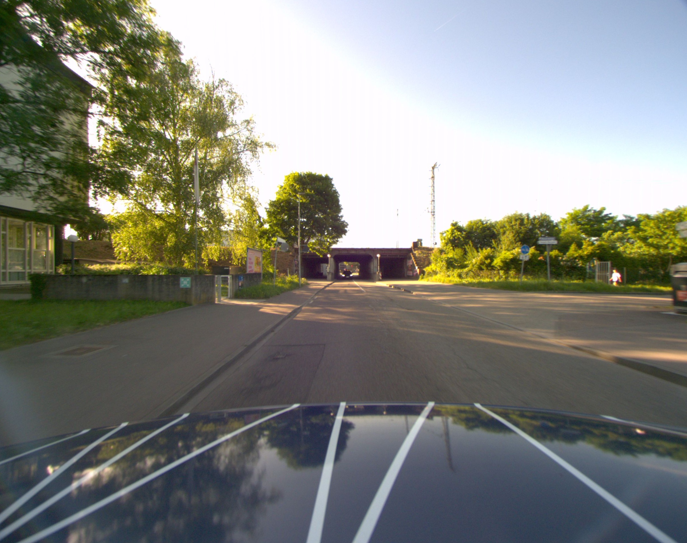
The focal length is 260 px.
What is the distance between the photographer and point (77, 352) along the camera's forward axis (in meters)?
5.08

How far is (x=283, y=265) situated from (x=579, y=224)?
4938 centimetres

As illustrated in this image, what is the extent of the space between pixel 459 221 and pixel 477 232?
3738 millimetres

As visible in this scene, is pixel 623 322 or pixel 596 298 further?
pixel 596 298

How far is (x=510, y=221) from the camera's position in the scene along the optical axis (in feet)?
125

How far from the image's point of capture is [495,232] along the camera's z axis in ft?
131

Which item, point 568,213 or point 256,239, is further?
point 568,213

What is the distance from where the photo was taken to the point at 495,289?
1885 centimetres

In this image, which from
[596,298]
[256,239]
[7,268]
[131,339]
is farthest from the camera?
[256,239]

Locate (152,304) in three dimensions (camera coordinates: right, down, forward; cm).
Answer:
(-744, 127, 1013)

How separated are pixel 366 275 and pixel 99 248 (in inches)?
1895

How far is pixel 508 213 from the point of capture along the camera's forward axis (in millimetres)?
37982

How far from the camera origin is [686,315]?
7.50 meters

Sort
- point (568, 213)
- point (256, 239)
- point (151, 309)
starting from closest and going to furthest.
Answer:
point (151, 309) → point (256, 239) → point (568, 213)

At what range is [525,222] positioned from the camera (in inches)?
1428

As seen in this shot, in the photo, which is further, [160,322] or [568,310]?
[568,310]

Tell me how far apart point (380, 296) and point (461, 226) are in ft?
100

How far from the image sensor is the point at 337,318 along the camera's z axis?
29.4 feet

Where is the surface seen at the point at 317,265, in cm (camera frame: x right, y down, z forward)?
(-763, -192, 7789)

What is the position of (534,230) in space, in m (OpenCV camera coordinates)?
(26.07, -5.66, 35.65)

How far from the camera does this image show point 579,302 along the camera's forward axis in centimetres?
1212

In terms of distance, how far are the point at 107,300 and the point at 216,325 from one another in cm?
596

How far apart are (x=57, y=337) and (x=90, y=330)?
0.70 m
